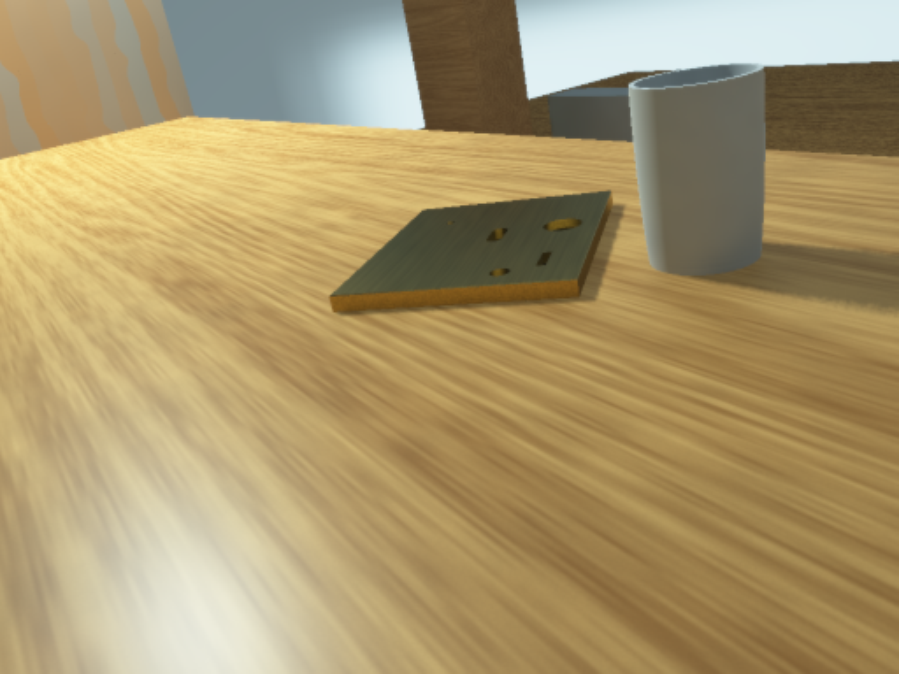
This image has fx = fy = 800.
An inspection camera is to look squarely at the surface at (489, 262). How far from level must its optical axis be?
89 deg
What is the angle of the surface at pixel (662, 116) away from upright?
0 deg
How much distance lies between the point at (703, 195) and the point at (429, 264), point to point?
0.13 m
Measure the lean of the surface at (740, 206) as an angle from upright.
3 deg
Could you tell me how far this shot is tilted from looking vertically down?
68 deg
